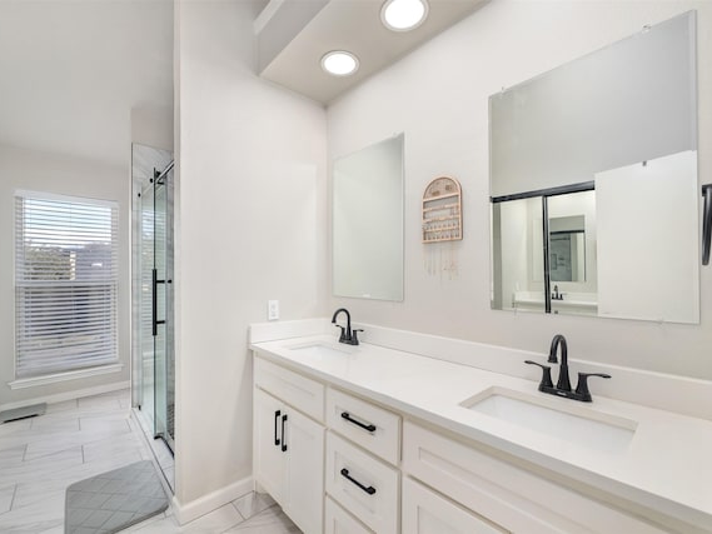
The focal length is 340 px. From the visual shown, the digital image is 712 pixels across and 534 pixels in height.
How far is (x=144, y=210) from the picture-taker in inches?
114

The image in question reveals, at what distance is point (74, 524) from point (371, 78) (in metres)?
2.87

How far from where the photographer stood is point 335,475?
1322 millimetres

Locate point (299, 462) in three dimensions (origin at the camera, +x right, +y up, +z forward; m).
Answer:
(-0.25, -0.88, 1.52)

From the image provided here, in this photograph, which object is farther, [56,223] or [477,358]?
[56,223]

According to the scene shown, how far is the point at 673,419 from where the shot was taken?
3.18 feet

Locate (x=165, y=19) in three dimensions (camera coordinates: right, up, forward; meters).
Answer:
(-1.17, 1.52, 2.06)

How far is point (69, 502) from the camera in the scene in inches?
73.8

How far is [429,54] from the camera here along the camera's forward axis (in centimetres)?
169

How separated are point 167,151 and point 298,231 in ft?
5.15

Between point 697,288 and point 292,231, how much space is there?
72.1 inches

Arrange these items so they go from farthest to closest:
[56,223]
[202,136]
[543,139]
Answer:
[56,223] → [202,136] → [543,139]

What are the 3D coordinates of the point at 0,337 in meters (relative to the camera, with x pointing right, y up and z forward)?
(-3.36, -0.66, 3.16)

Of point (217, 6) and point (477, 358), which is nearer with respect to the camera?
point (477, 358)

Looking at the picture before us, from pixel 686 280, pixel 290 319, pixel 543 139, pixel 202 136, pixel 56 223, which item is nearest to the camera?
pixel 686 280

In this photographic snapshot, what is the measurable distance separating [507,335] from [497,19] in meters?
1.33

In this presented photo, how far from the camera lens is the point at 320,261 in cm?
229

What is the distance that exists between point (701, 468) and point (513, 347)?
0.67 meters

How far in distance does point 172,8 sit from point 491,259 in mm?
2330

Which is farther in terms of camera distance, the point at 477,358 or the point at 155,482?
the point at 155,482

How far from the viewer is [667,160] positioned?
106cm

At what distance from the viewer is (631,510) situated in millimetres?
679

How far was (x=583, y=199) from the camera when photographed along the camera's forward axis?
122cm
